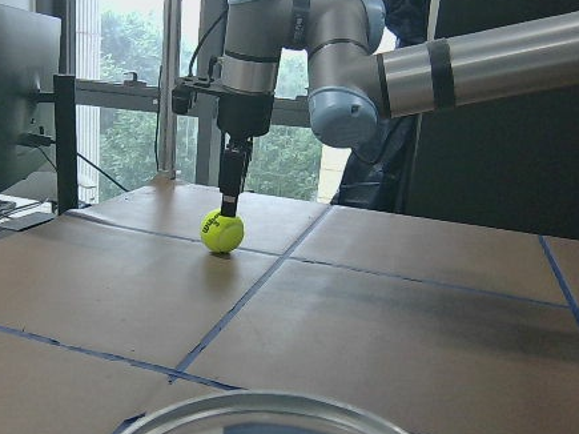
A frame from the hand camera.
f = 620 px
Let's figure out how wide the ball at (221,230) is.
64 millimeters
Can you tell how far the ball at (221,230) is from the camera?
916 millimeters
